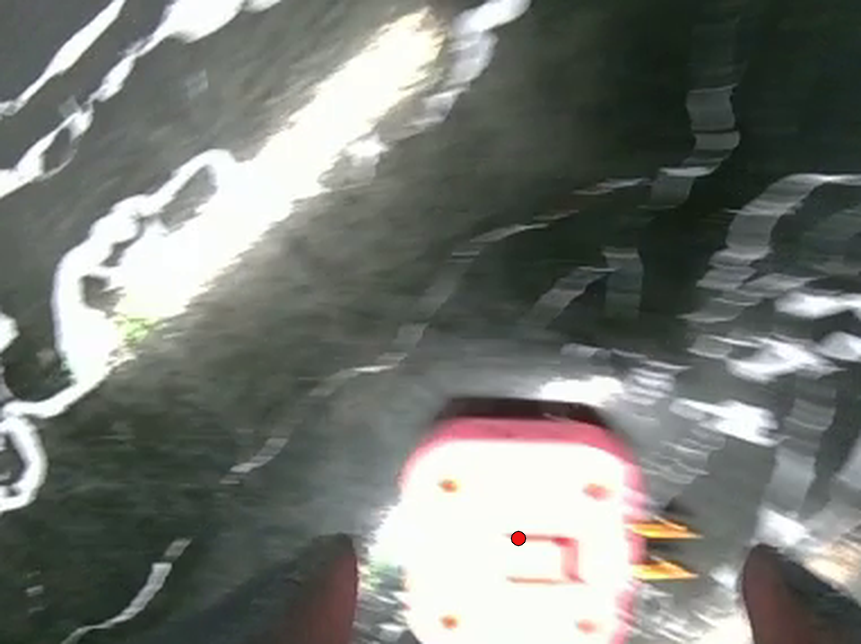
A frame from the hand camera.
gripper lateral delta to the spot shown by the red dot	1.0cm to the left
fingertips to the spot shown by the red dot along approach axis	4.7cm
